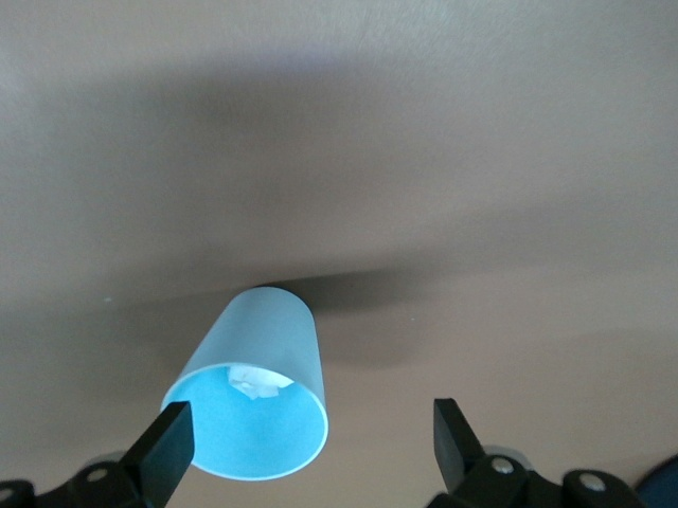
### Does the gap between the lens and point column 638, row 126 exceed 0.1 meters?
Yes

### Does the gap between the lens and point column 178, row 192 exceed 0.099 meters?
Yes

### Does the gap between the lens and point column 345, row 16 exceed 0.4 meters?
No

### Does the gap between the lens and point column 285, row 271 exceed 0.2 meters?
Yes

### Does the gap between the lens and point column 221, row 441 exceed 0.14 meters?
Yes

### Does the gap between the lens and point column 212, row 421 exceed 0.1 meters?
Yes

